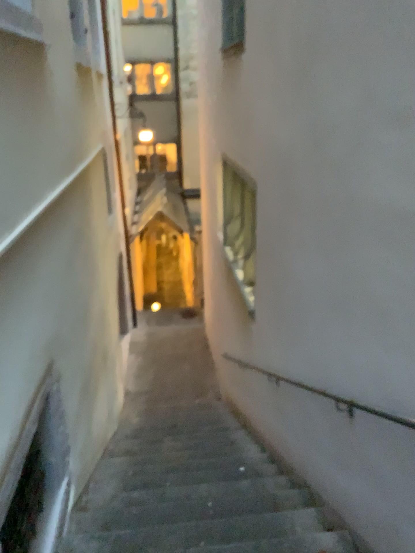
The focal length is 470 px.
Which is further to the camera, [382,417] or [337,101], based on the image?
[337,101]

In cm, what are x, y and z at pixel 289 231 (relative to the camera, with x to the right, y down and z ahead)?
(59, -28, 331)

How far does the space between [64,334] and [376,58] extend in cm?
242

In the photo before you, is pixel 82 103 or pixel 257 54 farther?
pixel 82 103

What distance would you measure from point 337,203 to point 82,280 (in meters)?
2.30

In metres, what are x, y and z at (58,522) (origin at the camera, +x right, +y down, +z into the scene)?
(-0.90, 1.54, 2.85)

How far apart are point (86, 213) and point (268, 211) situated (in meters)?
1.66

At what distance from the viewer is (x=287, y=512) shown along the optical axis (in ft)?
9.91

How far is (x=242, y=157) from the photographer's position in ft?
15.7

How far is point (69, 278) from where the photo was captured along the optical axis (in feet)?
10.8

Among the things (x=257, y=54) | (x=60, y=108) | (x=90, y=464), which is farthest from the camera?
(x=90, y=464)

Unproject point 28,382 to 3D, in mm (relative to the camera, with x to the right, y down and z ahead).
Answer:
(-872, 547, 2291)

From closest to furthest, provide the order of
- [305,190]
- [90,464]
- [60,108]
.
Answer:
[305,190] < [60,108] < [90,464]

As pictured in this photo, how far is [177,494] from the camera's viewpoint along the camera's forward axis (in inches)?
134

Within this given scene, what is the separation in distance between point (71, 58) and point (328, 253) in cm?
291

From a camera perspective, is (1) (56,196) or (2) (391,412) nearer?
(2) (391,412)

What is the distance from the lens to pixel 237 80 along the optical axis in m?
4.61

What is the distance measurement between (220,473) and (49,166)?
2710 mm

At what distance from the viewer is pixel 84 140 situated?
4.35 m

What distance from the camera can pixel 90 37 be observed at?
497 centimetres

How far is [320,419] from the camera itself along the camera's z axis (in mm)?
2916

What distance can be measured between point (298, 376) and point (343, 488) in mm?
925

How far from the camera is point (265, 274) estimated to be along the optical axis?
398cm
